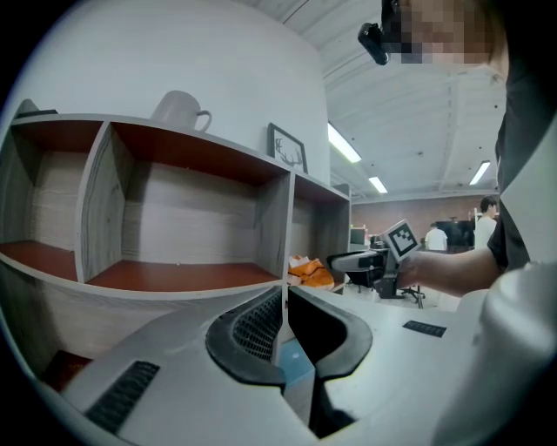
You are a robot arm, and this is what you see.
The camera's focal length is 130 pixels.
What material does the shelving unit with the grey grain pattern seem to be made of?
It seems to be made of wood or a wood-look board.
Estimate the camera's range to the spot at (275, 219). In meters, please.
0.265 meters
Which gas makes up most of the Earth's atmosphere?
Nitrogen
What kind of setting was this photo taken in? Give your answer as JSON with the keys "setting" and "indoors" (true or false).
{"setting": "office or lab-like workspace", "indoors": true}
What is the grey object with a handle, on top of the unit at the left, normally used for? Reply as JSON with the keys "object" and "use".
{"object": "mug", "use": "drinking hot or cold beverages"}
